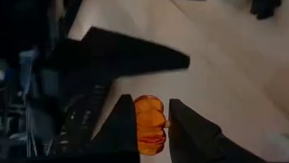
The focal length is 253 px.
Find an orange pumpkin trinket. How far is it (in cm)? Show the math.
Position in the image: (149, 125)
Endpoints: (148, 95), (153, 154)
Size in the image = sqrt((153 - 148)^2 + (154 - 95)^2) = 59 px
Actual size: about 2.5 cm
Depth = focal length * actual size / size in the image = 253 * 2.5 / 59 = 10.7 cm
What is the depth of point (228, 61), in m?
0.179
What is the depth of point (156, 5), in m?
0.267
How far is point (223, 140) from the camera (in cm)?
7.2
